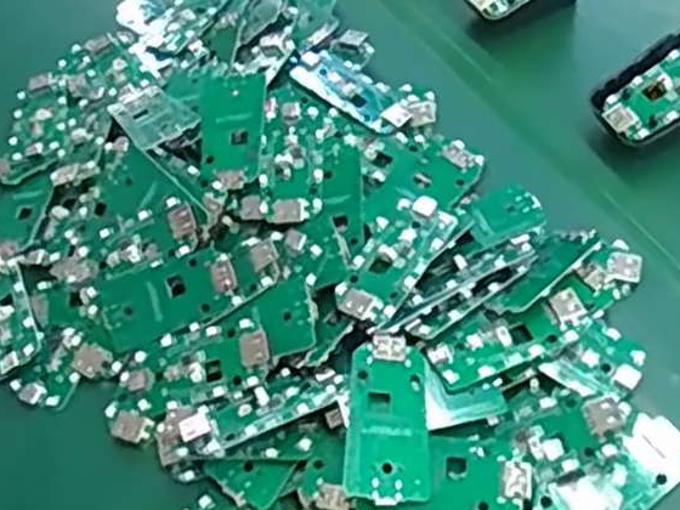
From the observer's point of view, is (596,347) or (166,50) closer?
(596,347)

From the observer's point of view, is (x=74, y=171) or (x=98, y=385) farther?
(x=74, y=171)

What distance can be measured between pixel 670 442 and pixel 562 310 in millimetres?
63

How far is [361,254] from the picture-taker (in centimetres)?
38.2

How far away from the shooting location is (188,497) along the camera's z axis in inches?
14.09

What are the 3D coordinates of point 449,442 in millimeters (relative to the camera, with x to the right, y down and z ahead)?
(42, 71, 339)

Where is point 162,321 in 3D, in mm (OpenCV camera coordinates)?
(-78, 29, 384)

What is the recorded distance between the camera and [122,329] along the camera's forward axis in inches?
15.31

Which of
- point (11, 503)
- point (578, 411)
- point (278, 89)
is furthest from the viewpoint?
point (278, 89)

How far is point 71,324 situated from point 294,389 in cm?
11.6

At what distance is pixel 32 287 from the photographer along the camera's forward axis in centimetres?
41.1

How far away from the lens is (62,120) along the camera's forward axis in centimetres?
46.3

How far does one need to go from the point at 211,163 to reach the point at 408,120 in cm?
9.9

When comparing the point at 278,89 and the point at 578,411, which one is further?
the point at 278,89

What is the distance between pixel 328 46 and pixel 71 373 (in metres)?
0.207

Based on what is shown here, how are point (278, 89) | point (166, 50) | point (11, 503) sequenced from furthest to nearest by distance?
point (166, 50) > point (278, 89) > point (11, 503)

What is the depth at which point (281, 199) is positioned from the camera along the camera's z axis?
39.8cm

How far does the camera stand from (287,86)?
16.90 inches

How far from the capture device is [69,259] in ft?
1.370

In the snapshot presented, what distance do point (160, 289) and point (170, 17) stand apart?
192 mm

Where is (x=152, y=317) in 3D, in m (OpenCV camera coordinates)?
(-0.083, 0.027, 0.386)

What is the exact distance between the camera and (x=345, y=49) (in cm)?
45.5

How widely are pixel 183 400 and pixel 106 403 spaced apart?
38 millimetres
